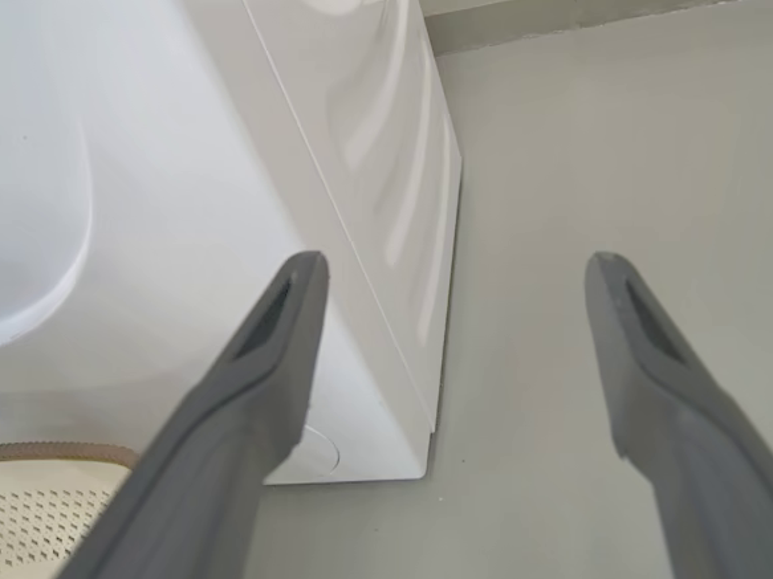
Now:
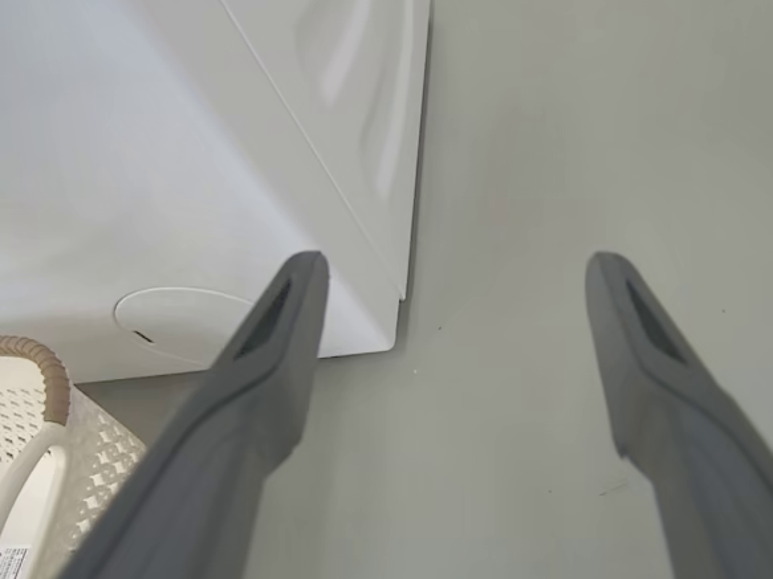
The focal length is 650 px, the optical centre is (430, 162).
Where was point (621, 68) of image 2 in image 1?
[626, 237]
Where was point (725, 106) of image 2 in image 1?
[714, 278]
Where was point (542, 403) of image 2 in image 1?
[554, 533]
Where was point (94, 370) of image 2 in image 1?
hidden
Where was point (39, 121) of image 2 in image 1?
[196, 271]
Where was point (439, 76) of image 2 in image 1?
[468, 231]
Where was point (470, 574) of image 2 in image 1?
out of view
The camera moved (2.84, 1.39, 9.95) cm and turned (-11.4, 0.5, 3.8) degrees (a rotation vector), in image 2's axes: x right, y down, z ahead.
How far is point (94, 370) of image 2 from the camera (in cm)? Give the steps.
In image 1: hidden, so can't triangulate
Depth by eye: about 46.5 cm
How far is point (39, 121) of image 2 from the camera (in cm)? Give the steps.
In image 1: (196, 271)
Lens distortion: small
Without the rotation = (196, 271) rotated by (11.4, -0.5, -3.8) degrees = (197, 156)
Parallax in x = 197 - 39 = 158 px
Pixels from centre = 197 - 430 = -233 px
Depth = (focal length * move right - pixels from centre * move ahead) / parallax = (650 * 2.84 - (-233) * 9.95) / 158 = (1846 - (-2318.35)) / 158 = 4164.35 / 158 = 26.4 cm
